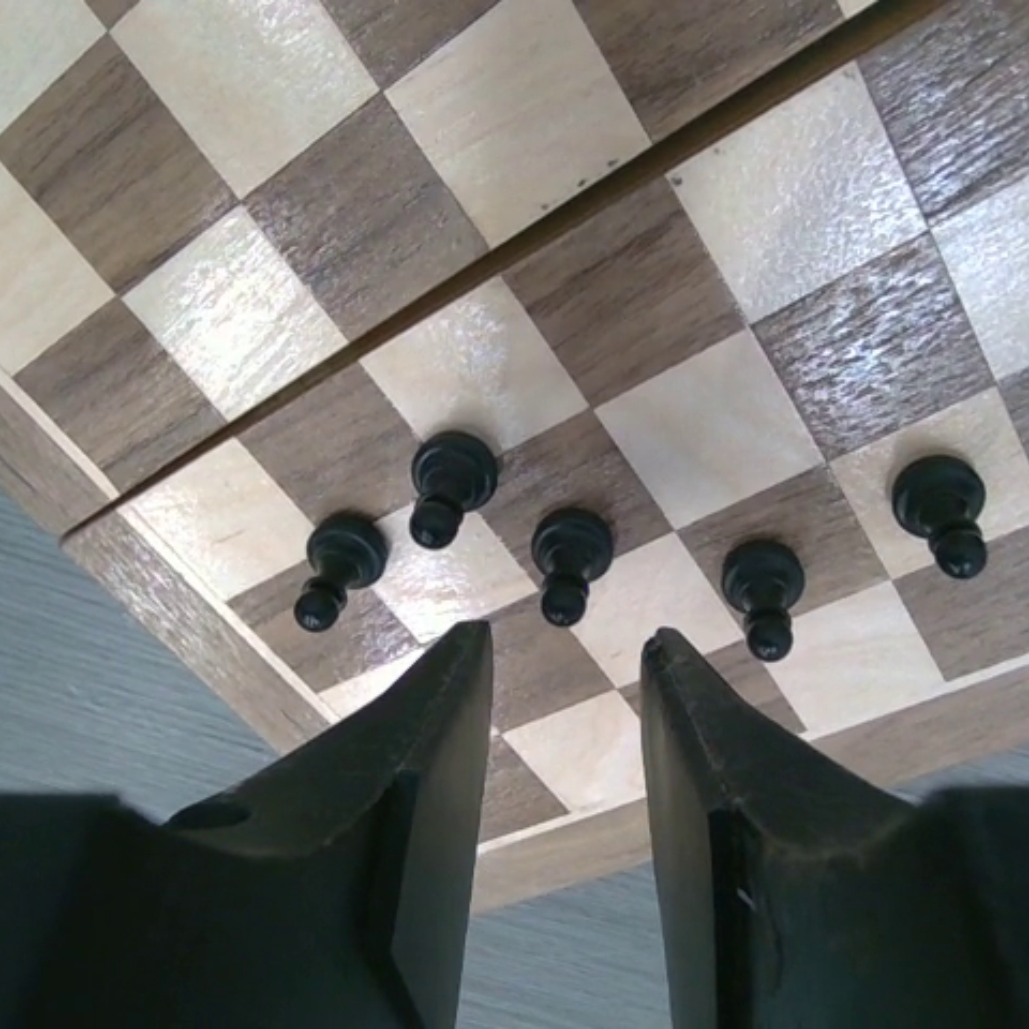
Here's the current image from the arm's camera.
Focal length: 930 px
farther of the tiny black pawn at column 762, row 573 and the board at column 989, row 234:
The tiny black pawn.
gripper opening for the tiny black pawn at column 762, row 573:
13 millimetres.
